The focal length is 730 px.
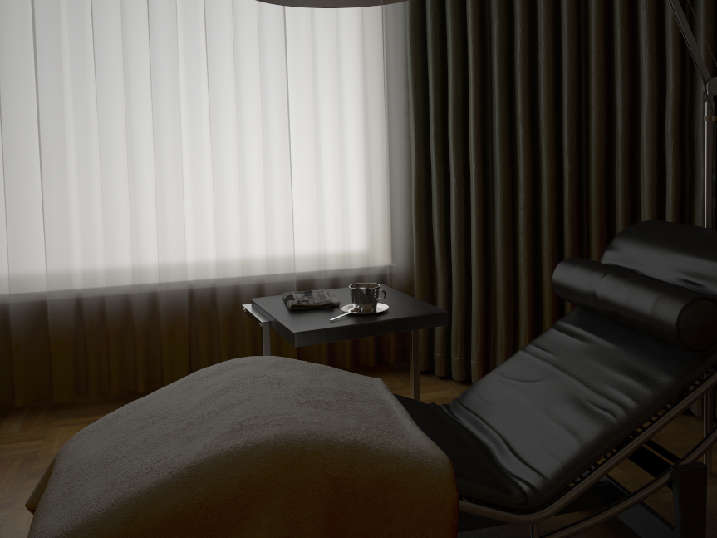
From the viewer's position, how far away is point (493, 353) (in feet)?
10.3

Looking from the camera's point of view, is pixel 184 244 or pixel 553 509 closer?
pixel 553 509

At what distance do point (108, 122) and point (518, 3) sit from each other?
1.71 m

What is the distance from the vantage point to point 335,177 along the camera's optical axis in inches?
127

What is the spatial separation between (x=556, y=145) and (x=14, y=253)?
7.15ft

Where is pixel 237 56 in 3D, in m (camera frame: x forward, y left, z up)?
(3.00, 0.51, 0.88)

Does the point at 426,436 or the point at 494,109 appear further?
the point at 494,109

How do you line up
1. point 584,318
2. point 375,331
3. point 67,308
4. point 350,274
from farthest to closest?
1. point 350,274
2. point 67,308
3. point 375,331
4. point 584,318

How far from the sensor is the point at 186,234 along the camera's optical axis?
3120 millimetres

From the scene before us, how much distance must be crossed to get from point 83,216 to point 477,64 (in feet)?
5.60

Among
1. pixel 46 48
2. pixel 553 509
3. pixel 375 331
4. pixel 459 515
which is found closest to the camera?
pixel 553 509

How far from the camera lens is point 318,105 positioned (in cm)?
311

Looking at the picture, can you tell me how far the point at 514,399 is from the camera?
192cm

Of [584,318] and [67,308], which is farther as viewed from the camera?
[67,308]

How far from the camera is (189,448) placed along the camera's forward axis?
1461mm

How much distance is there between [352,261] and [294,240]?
277 mm

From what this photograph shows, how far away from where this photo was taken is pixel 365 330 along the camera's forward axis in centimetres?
220

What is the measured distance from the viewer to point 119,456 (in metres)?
1.57

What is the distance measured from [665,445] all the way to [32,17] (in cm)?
280

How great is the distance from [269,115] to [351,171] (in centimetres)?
44

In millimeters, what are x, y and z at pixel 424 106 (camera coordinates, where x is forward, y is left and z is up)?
(3121, -284, 700)

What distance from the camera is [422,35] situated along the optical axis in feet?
10.1

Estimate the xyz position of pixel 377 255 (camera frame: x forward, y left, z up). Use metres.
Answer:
(3.32, -0.09, 0.06)
